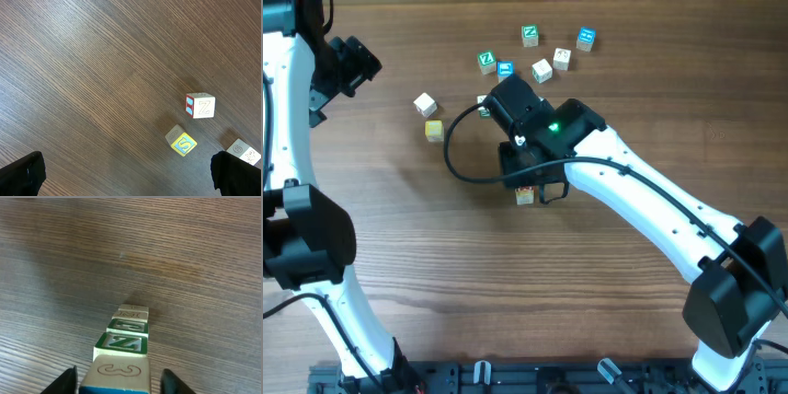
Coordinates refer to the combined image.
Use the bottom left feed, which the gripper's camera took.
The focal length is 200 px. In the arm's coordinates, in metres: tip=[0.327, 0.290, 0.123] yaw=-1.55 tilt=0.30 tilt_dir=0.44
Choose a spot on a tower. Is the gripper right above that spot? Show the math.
Tower: pixel (116, 356)
Where the gripper would land: (118, 378)
Error right in the image: about -0.003 m
Error up in the image: about 0.006 m
Image right, in the arm's axes = (cos(yaw), sin(yaw)) = (cos(-1.55), sin(-1.55)) = (0.021, -1.000)
Image up, in the arm's axes = (-sin(yaw), cos(yaw)) = (1.000, 0.021)
Move = error right * image right + error up * image up = -0.003 * (0.021, -1.000) + 0.006 * (1.000, 0.021) = (0.006, 0.003) m
Goal = tip + move = (0.327, 0.290) + (0.006, 0.003) = (0.333, 0.293) m
Distance to move = sqrt(0.006^2 + 0.003^2) = 0.007 m
Lined up (within 0.02 m)? 0.007 < 0.02, so yes
